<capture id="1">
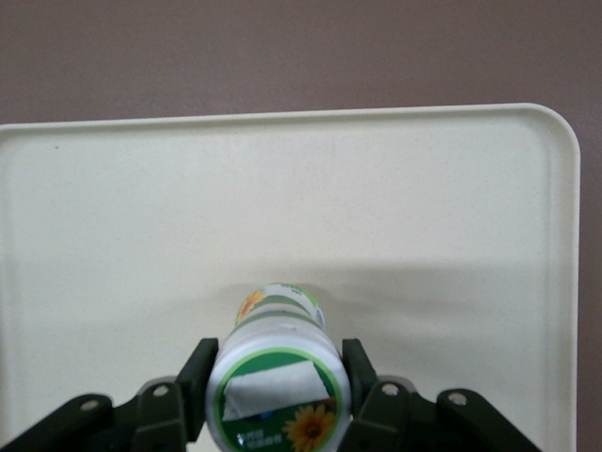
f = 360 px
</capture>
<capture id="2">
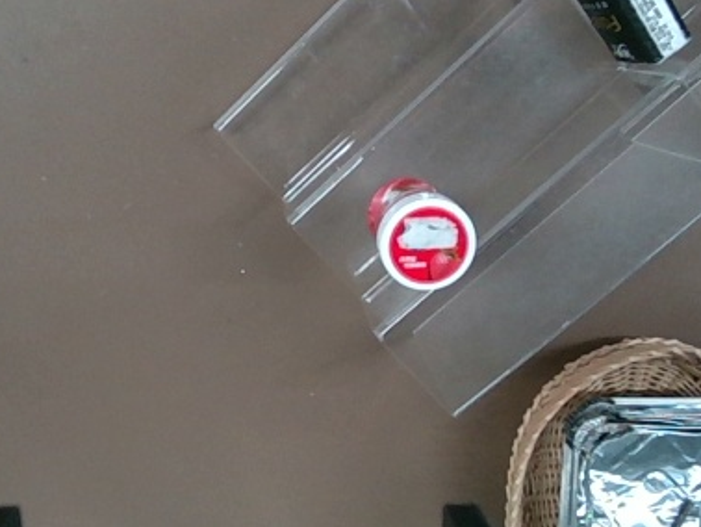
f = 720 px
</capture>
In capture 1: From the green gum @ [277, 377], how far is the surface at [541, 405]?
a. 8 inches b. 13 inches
a. 8 inches
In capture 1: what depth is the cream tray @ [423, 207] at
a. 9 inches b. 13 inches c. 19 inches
a. 9 inches
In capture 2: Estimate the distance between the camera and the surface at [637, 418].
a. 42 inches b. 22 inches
b. 22 inches
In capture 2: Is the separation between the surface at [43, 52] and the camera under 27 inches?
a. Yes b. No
a. Yes
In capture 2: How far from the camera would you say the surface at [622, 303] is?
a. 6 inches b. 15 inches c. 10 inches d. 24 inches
d. 24 inches
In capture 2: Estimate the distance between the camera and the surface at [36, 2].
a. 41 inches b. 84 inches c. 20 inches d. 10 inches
c. 20 inches
